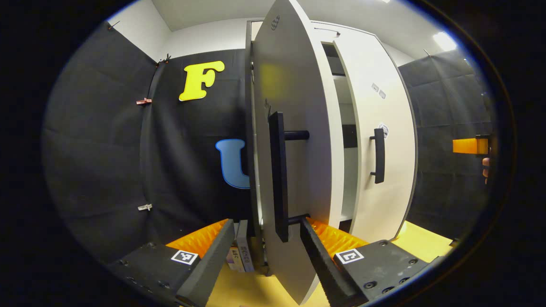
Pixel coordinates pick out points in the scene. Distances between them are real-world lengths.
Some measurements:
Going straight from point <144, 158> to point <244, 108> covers 0.706 meters.
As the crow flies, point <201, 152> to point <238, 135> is 0.244 meters.
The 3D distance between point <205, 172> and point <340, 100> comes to 0.832 meters.
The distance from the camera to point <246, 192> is 0.877 meters.
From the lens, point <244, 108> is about 0.851 meters away.
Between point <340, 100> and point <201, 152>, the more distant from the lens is point <201, 152>.
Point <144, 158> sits 0.655 meters from the camera.
